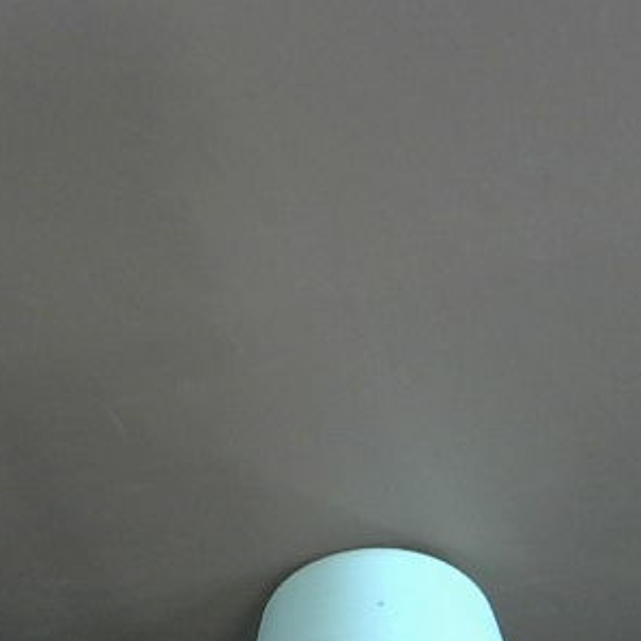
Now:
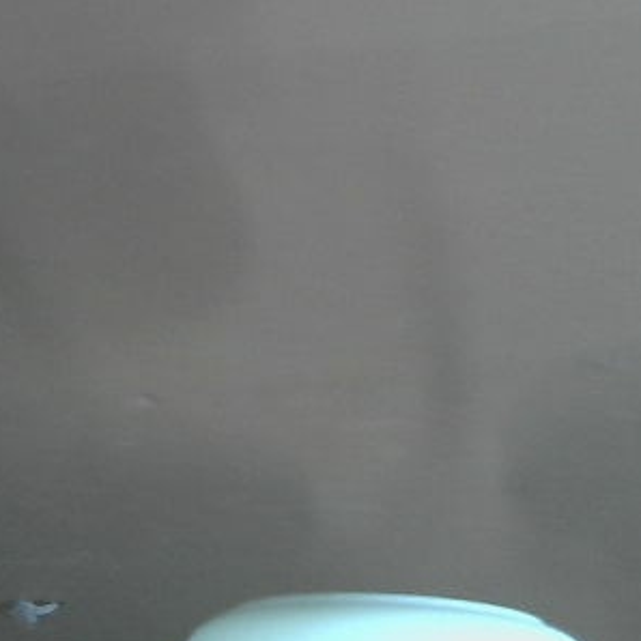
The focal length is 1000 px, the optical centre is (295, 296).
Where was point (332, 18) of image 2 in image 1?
[515, 189]
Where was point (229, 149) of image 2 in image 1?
[429, 298]
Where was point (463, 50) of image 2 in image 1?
[621, 206]
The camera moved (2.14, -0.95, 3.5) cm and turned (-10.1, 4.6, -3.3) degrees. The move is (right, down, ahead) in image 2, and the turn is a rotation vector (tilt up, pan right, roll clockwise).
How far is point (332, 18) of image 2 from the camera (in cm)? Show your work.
Same point in image 1: (515, 189)
Lens distortion: small
Corrected for the turn = (515, 189) rotated by (10.1, -4.6, 3.3) degrees = (449, 19)
Shift in x = 449 - 332 = 117 px
Pixels from centre = 449 - 295 = 154 px
Depth = (focal length · move right - pixels from centre · move ahead) / shift = (1000 · 2.14 - 154 · 3.5) / 117 = (2140 - 539) / 117 = 1601 / 117 = 13.7 cm
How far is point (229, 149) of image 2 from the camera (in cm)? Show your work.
Same point in image 1: (429, 298)
Lens distortion: small
Corrected for the turn = (429, 298) rotated by (10.1, -4.6, 3.3) degrees = (354, 126)
Shift in x = 354 - 229 = 125 px
Pixels from centre = 354 - 295 = 59 px
Depth = (focal length · move right - pixels from centre · move ahead) / shift = (1000 · 2.14 - 59 · 3.5) / 125 = (2140 - 206.5) / 125 = 1933.5 / 125 = 15.5 cm
